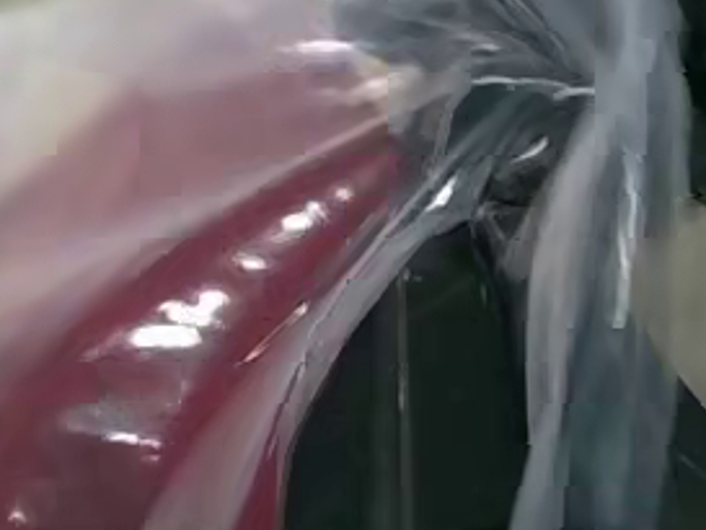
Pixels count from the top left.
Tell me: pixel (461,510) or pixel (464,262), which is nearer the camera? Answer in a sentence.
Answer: Pixel (461,510) is closest.
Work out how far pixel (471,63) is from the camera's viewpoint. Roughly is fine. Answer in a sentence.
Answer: Pixel (471,63) sits about 10 cm away.
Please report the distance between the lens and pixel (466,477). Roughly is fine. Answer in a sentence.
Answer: It's 6 cm away.
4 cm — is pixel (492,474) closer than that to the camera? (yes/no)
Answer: no
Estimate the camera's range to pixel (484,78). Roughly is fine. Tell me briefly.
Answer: Estimated at 10 cm.
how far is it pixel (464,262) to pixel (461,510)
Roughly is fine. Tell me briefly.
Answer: About 3 cm, straight-line.
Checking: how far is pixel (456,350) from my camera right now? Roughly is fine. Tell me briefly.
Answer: 7 cm from the camera.
